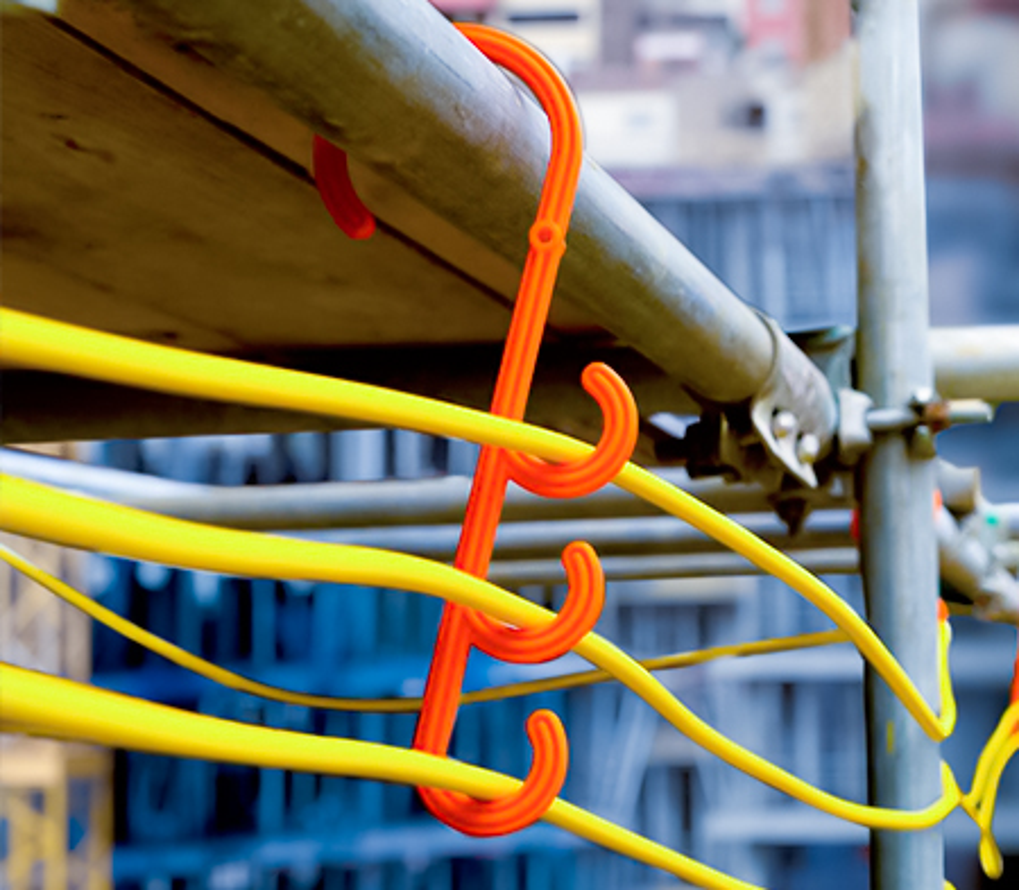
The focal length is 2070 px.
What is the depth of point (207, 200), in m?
1.505
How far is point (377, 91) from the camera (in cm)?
98.9
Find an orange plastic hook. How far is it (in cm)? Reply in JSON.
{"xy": [512, 467], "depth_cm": 104.0}
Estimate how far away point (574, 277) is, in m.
1.254
